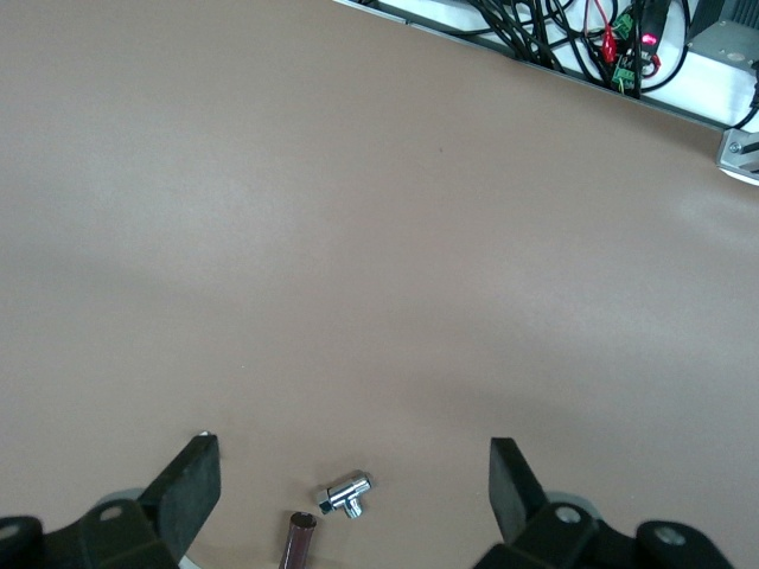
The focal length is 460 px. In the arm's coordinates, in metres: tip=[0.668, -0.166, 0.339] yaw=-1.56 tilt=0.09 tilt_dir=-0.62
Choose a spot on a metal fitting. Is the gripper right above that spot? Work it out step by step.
Metal fitting: at (344, 494)
Spot straight below the gripper: (359, 340)
Offset right in the picture: about -0.020 m
Offset up in the picture: about -0.165 m
Picture right, in the arm's axes = (cos(yaw), sin(yaw)) = (cos(-1.56), sin(-1.56)) = (0.011, -1.000)
Picture up, in the arm's axes = (-sin(yaw), cos(yaw)) = (1.000, 0.011)
Move = offset right * picture right + offset up * picture up = -0.020 * (0.011, -1.000) + (-0.165) * (1.000, 0.011) = (-0.165, 0.018) m
New position = tip + move = (0.668, -0.166) + (-0.165, 0.018) = (0.503, -0.148) m
Distance to move = sqrt((-0.165)^2 + 0.018^2) = 0.166 m
Lined up (within 0.02 m)? 0.166 >= 0.02, so no
